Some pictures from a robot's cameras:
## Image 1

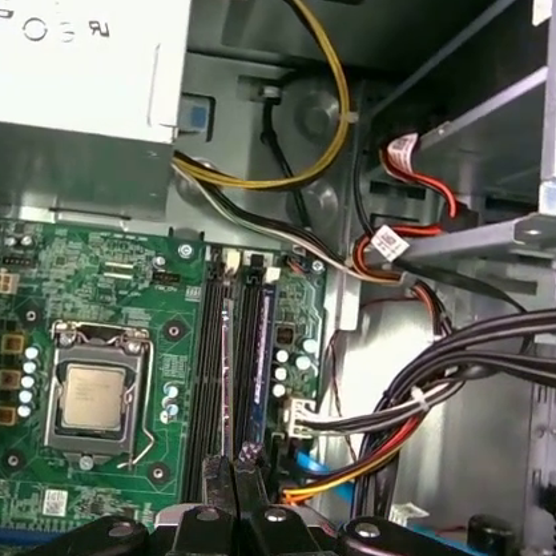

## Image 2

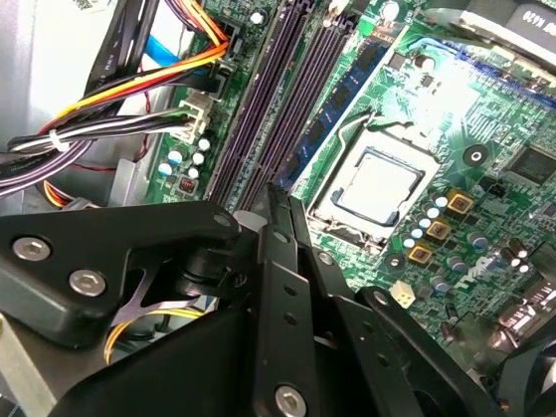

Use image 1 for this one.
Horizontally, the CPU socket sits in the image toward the left.
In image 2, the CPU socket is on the right.
